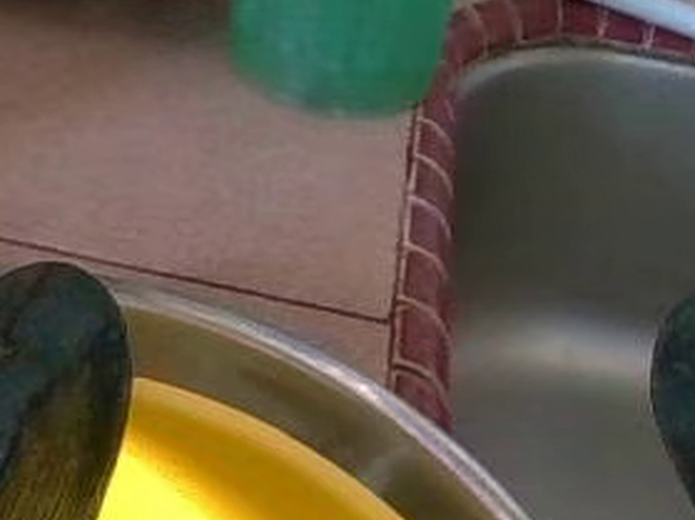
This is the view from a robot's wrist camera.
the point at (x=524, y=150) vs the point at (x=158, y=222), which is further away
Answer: the point at (x=524, y=150)
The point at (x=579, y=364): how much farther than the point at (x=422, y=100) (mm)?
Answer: 135 millimetres
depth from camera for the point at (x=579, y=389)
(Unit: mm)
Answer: 418 millimetres
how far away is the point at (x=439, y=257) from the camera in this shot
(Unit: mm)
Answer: 239 millimetres
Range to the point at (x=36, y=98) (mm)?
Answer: 251 millimetres
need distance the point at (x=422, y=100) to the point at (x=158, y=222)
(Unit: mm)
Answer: 97 millimetres
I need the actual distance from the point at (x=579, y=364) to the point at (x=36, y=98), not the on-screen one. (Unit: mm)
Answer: 260 millimetres
